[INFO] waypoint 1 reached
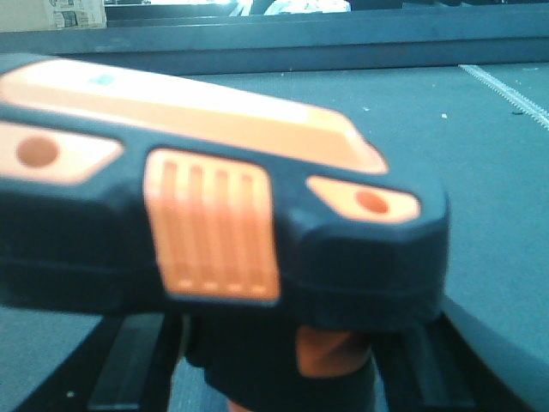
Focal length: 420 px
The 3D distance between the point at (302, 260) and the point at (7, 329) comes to 28.4cm.
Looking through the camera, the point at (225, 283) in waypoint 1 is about 6.4cm away.
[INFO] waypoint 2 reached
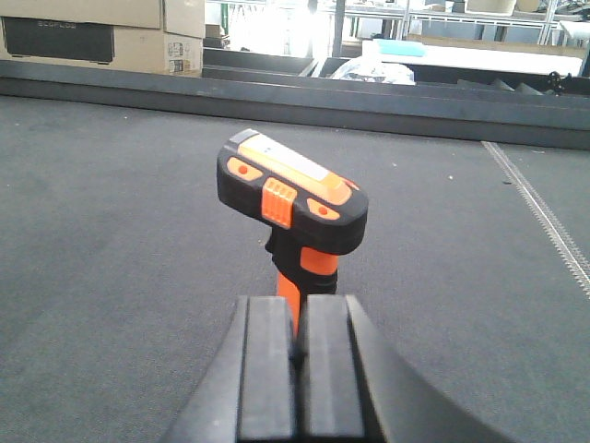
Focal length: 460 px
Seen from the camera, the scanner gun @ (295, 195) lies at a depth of 28.6cm.
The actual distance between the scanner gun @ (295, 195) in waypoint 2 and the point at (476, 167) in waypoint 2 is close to 60.7cm.
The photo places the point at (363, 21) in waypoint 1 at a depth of 67.6cm.
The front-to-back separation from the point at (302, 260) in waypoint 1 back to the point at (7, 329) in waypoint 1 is 21.1cm.
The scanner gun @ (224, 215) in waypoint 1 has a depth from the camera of 6.0cm.
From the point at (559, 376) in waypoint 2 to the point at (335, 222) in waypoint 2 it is 26.1cm.
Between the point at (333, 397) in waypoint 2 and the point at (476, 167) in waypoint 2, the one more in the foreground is the point at (333, 397) in waypoint 2.
